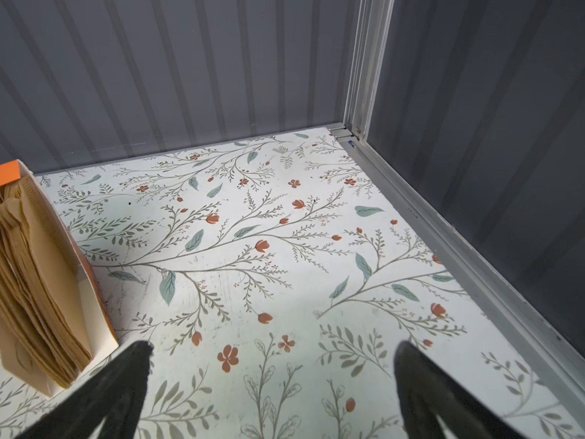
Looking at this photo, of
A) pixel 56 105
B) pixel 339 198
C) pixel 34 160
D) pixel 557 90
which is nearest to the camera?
pixel 557 90

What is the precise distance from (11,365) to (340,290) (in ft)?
0.770

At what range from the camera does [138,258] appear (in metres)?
0.248

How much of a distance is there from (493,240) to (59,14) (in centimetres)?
57.8

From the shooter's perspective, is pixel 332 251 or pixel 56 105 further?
pixel 56 105

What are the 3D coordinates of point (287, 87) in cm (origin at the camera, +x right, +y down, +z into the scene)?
(-1.0, -21.8, 43.1)

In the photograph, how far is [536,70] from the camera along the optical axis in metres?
0.220

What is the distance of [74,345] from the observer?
0.165 m

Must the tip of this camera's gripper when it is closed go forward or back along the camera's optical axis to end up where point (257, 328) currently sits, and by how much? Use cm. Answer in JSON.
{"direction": "forward", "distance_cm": 10.8}

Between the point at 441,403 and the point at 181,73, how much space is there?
448mm

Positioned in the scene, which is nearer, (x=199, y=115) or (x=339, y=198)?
(x=339, y=198)

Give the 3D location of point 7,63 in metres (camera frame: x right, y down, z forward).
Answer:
(-0.385, -0.197, 0.296)

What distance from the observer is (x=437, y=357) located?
193 mm

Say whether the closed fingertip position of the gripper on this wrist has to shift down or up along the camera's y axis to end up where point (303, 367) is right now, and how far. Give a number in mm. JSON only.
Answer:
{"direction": "down", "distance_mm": 54}

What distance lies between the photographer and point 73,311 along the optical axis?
17.6cm

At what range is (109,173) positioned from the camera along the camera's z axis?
0.355 meters

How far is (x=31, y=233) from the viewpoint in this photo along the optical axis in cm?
15.3

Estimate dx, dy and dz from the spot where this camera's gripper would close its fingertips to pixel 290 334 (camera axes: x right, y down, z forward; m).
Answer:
(0.006, 0.039, 0.106)

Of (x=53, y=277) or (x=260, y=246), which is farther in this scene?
(x=260, y=246)

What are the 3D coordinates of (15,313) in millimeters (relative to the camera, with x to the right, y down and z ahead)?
(-174, 55, 141)

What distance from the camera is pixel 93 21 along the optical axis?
29.8cm

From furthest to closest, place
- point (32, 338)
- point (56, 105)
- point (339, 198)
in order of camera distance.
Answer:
point (56, 105) > point (339, 198) > point (32, 338)

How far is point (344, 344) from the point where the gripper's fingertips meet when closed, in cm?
12.1

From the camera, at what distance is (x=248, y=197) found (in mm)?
318

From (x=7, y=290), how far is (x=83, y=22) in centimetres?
33.7

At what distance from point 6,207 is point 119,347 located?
0.121 metres

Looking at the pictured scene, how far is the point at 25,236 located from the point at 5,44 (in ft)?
1.069
